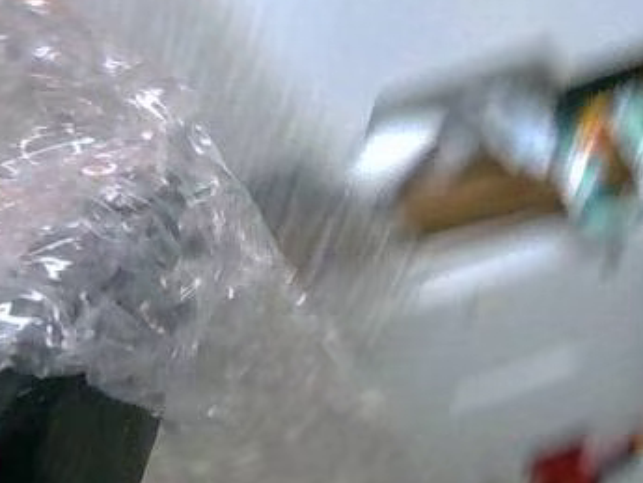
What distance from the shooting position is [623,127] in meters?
0.48

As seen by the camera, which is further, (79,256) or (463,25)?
(463,25)

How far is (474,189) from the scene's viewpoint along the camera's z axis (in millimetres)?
489

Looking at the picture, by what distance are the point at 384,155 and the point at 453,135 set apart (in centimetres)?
4.9

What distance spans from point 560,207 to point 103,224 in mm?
470

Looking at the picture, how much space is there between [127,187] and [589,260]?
1.671ft

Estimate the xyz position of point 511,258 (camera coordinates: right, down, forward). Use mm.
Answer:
(134, 12, 530)

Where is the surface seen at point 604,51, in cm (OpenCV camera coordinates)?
(17.1, -11.5, 43.7)

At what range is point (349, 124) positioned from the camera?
431mm

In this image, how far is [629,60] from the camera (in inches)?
18.09

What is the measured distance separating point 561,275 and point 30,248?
0.52 m

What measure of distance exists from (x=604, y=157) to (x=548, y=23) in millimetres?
114

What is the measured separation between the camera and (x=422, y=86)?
431 millimetres

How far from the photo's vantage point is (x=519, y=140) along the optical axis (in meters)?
0.47

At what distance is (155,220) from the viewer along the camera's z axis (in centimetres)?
8.5

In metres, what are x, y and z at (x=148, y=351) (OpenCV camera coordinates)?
(-0.018, 0.011, 0.083)

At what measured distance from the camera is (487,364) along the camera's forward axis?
1.984ft

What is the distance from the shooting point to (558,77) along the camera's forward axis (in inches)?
17.85

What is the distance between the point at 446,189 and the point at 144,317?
417 millimetres
